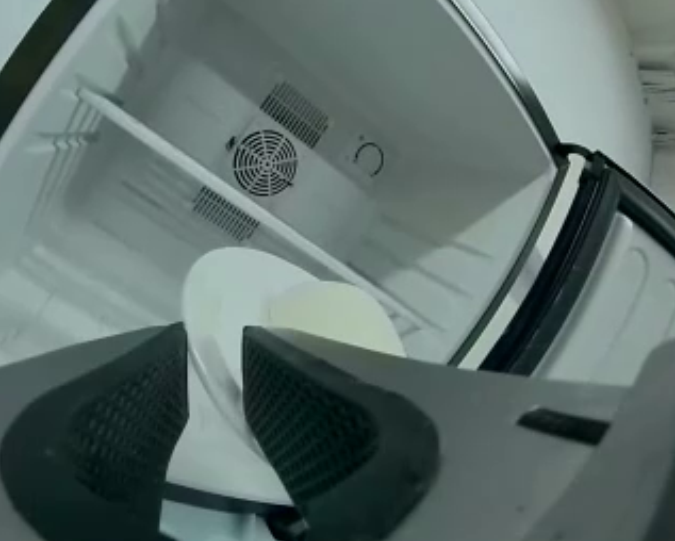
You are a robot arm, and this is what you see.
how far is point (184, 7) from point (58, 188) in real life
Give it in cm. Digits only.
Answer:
21.9
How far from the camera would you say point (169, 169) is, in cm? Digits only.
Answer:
31.0
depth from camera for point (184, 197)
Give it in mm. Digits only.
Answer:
332
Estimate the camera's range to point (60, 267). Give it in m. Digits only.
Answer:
0.285
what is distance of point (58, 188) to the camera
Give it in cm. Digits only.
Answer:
22.8
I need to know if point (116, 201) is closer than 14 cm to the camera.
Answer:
no
